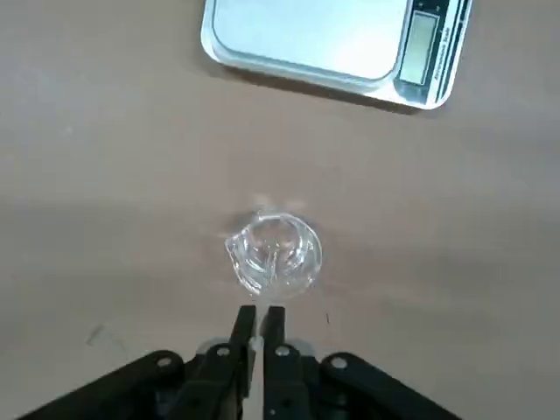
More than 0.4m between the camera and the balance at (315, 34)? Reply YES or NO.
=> NO
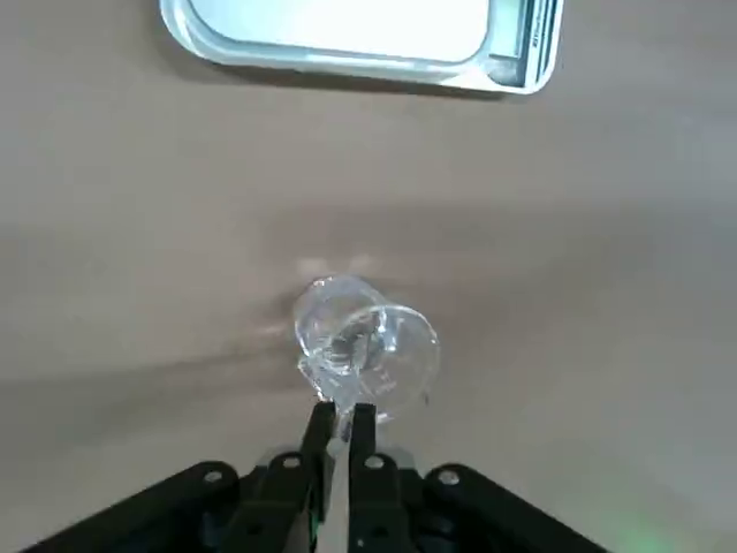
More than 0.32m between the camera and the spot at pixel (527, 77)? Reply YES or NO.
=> NO
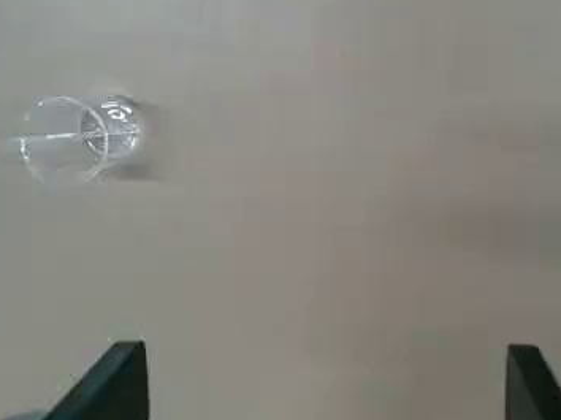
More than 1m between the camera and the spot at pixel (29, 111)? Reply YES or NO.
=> NO
